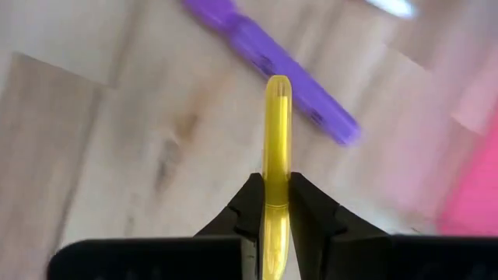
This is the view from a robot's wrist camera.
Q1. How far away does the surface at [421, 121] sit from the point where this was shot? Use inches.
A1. About 7.3 in from the camera.

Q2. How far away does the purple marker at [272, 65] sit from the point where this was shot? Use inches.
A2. About 5.6 in from the camera.

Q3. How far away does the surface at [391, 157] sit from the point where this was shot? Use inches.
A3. About 7.3 in from the camera.

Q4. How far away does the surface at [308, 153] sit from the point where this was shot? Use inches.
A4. About 6.5 in from the camera.

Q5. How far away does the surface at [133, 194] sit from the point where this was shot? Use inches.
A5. About 5.6 in from the camera.

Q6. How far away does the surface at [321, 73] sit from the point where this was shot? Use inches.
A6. About 6.1 in from the camera.

